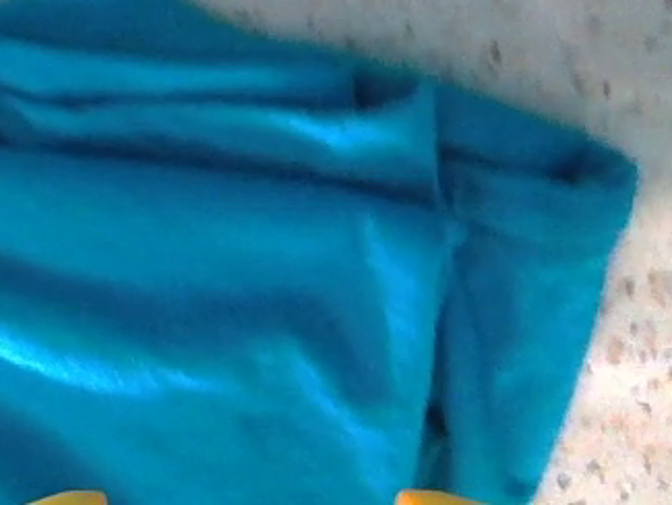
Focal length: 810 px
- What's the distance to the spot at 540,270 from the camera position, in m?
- About 0.129 m.
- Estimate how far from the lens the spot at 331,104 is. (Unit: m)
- About 0.125 m.
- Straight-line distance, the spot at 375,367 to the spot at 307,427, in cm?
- About 1.6 cm.
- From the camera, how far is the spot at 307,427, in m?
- About 0.132 m.
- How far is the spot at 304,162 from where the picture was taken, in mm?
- About 126 mm.
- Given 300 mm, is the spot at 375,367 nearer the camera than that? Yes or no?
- Yes.
